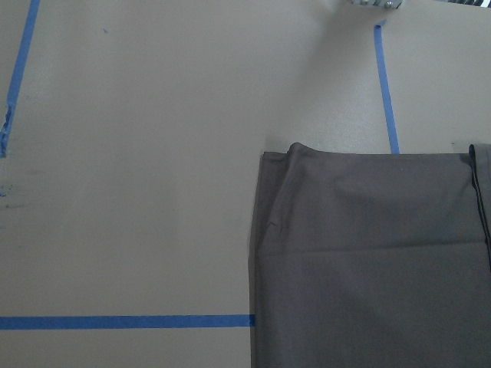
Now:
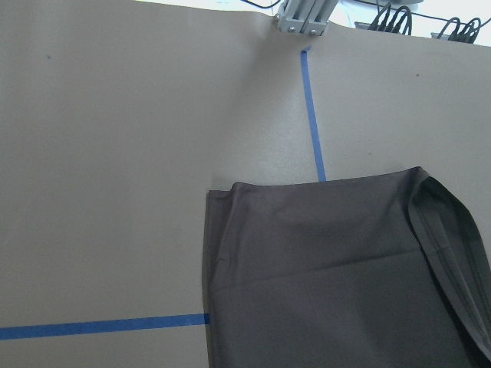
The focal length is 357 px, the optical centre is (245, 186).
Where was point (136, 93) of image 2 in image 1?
[196, 70]
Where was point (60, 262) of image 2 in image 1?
[116, 250]
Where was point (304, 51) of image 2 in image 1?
[379, 26]
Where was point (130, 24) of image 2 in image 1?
out of view
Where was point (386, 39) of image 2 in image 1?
[471, 13]
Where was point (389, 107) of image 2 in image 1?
[474, 91]
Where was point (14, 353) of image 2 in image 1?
[70, 344]
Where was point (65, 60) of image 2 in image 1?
[122, 34]
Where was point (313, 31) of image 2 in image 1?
[389, 4]
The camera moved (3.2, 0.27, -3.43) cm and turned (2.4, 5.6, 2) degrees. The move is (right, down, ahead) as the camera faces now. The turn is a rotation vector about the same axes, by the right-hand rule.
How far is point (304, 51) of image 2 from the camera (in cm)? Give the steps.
In image 1: (379, 26)
Lens distortion: small
With the camera's turn undone = (379, 26) rotated by (-2.4, -5.6, -2) degrees = (333, 44)
Disparity in x = 333 − 304 = 29 px
Pixels from centre = 333 − 245 = 88 px
Depth = (focal length × move right − pixels from centre × move ahead) ÷ disparity = (357 × 3.2 − 88 × (-3.43)) ÷ 29 = (1142.4 − (-301.84)) ÷ 29 = 1444.24 ÷ 29 = 49.8 cm
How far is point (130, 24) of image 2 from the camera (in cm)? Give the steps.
In image 1: out of view, so can't triangulate
Depth by eye ≈ 45.7 cm
